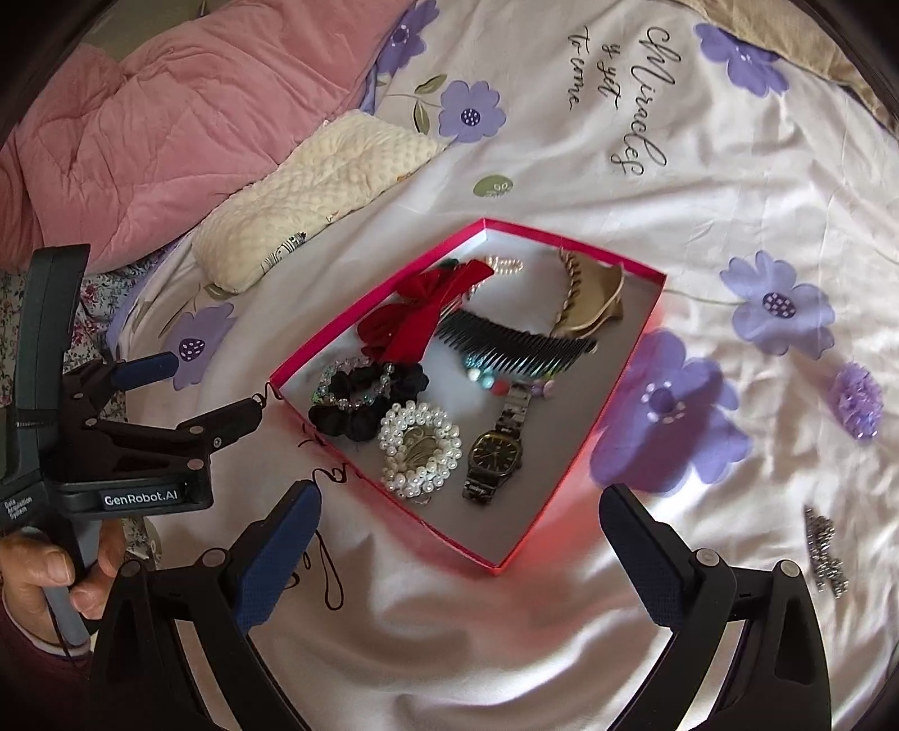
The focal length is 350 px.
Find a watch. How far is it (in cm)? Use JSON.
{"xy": [494, 455], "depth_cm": 20.0}
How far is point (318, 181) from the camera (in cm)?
47.7
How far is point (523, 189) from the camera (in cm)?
40.9
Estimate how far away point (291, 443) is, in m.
0.207
